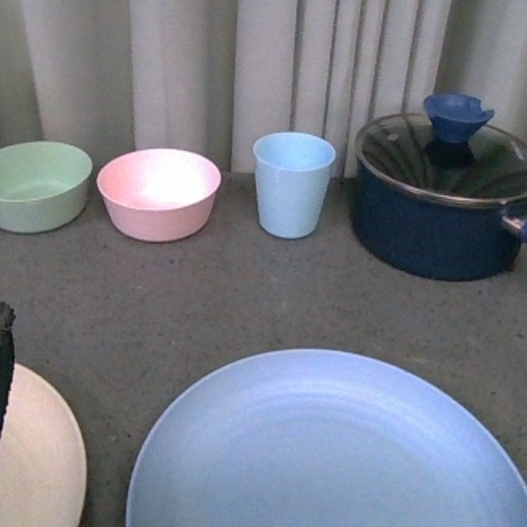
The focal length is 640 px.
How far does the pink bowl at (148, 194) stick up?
Its top is 4.2 cm up.
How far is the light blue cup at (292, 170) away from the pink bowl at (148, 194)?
I get 16.7 cm.
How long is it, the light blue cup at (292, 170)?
10.2 cm.
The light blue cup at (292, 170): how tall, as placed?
I'd say 8.0 cm.
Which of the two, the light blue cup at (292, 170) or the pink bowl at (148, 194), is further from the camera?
The pink bowl is further away.
